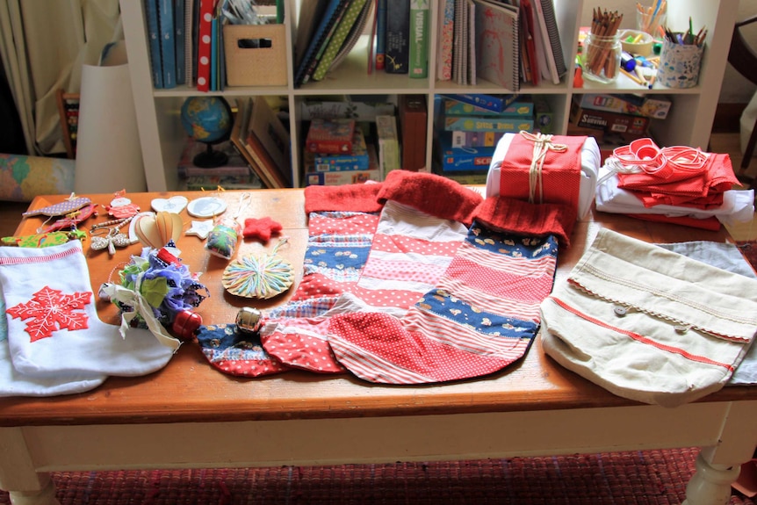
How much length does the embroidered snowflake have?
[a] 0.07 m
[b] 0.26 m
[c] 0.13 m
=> c
